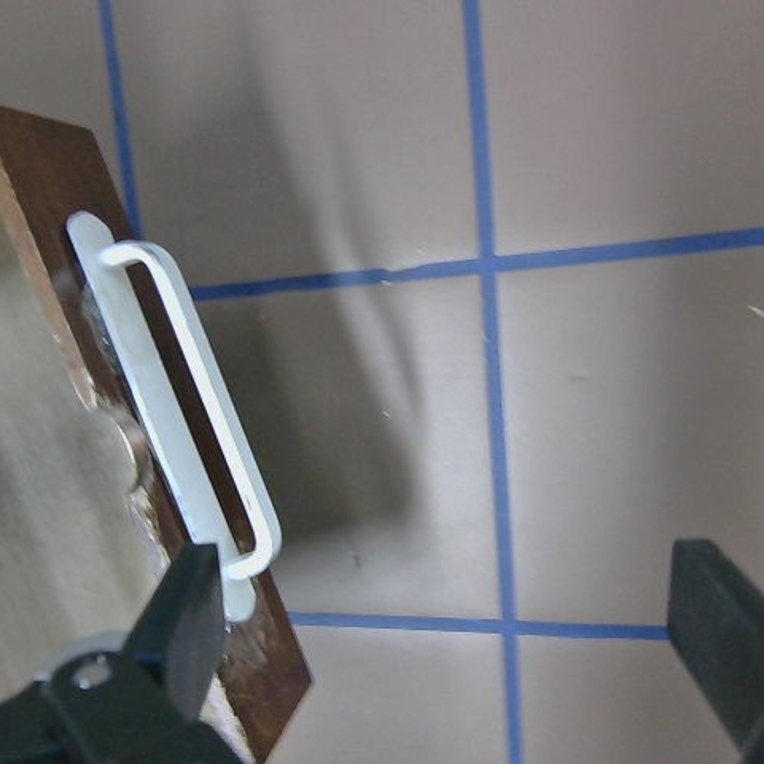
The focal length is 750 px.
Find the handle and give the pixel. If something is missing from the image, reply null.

(223,408)

